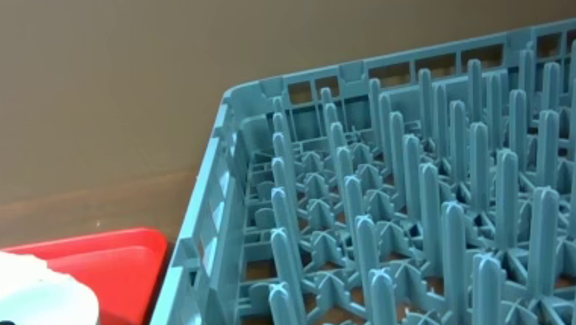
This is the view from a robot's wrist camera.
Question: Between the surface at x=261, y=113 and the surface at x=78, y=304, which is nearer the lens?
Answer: The surface at x=78, y=304

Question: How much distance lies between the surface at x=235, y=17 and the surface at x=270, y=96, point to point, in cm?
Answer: 9.8 centimeters

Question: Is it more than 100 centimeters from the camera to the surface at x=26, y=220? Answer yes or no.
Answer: No

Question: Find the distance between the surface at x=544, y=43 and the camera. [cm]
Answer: 55.4 centimeters

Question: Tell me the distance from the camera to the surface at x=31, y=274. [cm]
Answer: 37.6 centimeters

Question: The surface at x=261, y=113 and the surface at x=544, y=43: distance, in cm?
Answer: 32.3 centimeters

